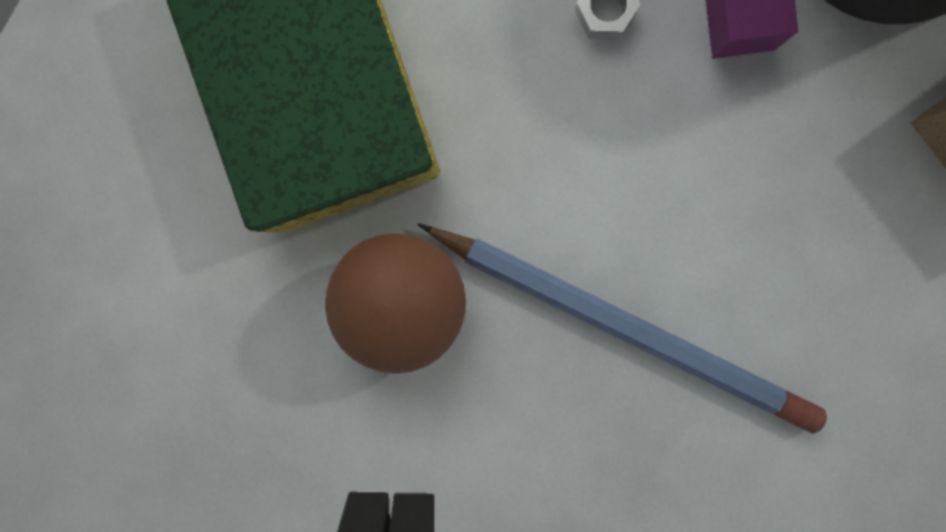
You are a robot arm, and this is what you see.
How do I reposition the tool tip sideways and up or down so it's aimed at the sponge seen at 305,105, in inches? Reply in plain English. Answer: For a straight-on approach to the sponge seen at 305,105, shift the end effector 1.3 in to the left and 1.6 in up.
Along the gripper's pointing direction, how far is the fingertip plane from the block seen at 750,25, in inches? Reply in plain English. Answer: The forward distance from the fingertips along the gripper's axis to the block seen at 750,25 is 4.7 in.
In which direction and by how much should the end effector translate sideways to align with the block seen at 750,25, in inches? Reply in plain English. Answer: The side offset from the fingertips to the block seen at 750,25 works out to 3.5 in to the right.
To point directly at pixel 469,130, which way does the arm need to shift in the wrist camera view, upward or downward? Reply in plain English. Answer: As shown by the wrist cam, the gripper reaches pixel 469,130 in aim by moving up.
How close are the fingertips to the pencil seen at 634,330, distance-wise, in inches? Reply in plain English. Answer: The separation between the fingertips and the pencil seen at 634,330 measures 4.4 in.
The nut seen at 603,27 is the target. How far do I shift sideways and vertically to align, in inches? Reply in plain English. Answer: To center the nut seen at 603,27 on the tool axis, the gripper moves 2.0 in to the right and 2.2 in up.
